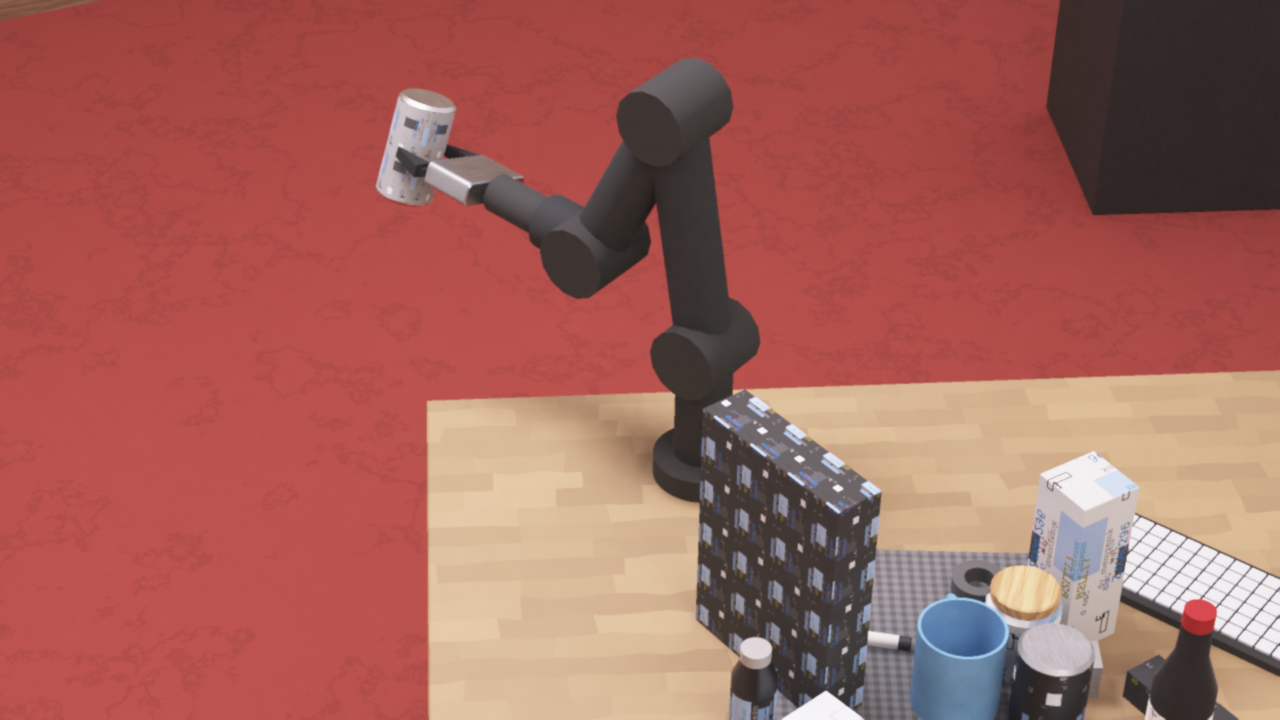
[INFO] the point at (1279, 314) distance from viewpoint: 13.4 ft.
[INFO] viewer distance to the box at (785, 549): 7.5 ft.
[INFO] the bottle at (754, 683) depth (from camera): 7.4 ft.
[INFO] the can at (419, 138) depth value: 8.7 ft.
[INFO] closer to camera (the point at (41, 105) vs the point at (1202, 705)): The point at (1202, 705).
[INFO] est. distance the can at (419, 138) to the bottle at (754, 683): 2.5 ft.
